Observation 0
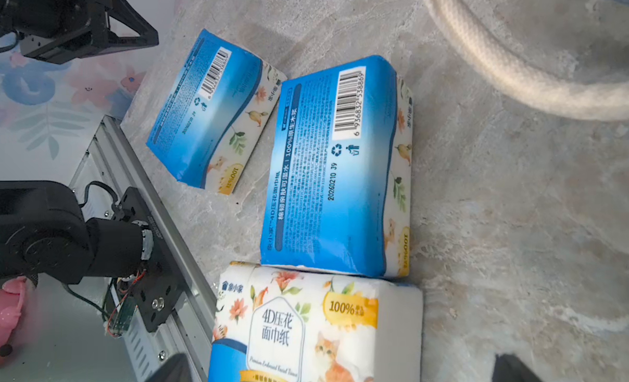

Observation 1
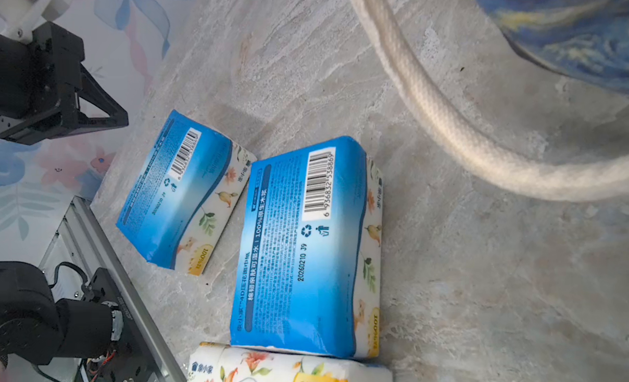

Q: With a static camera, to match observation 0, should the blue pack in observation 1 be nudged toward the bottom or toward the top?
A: toward the top
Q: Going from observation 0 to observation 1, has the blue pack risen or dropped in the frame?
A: dropped
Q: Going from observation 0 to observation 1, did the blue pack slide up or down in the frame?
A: down
